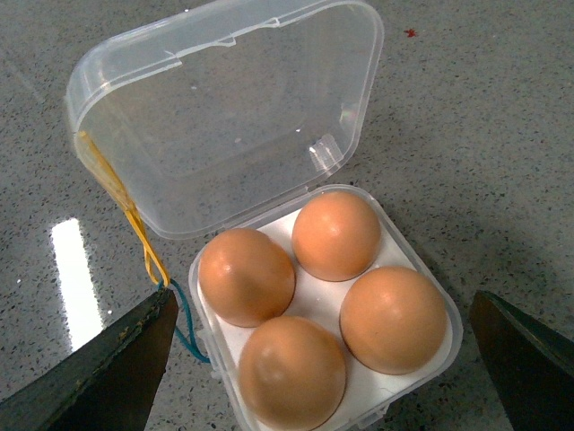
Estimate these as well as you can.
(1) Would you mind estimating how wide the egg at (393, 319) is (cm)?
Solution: 4.0 cm
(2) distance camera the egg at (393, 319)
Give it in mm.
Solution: 129 mm
